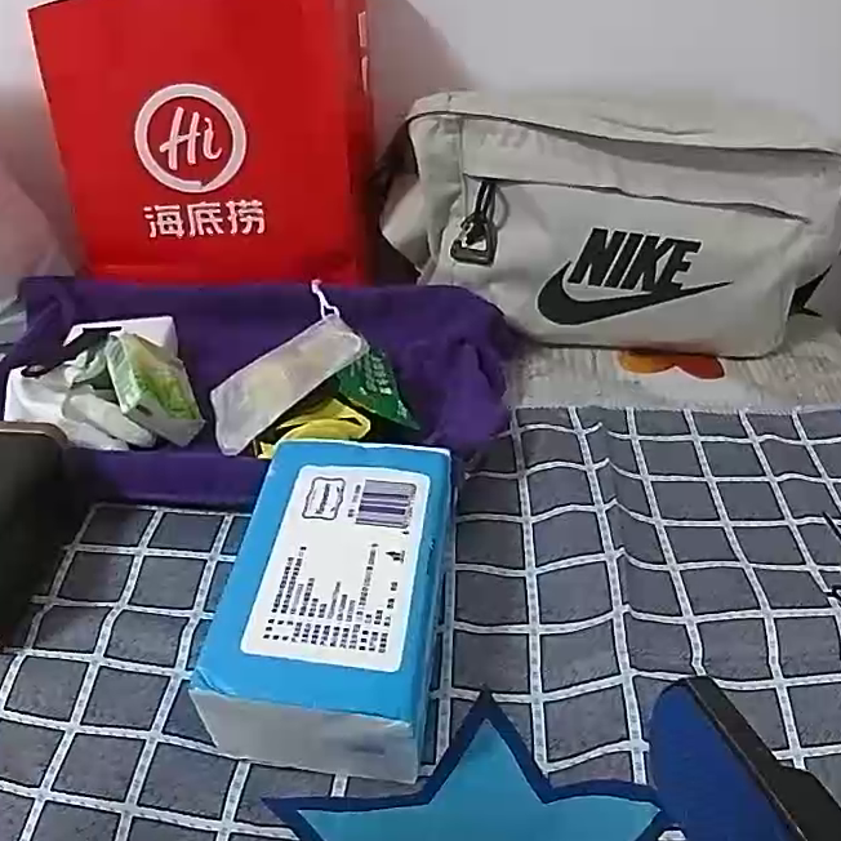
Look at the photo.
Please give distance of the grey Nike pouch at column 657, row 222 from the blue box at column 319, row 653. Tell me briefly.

38.7 cm or so.

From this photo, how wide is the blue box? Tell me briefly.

9.1 cm

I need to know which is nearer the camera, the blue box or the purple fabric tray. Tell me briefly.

The blue box is closest.

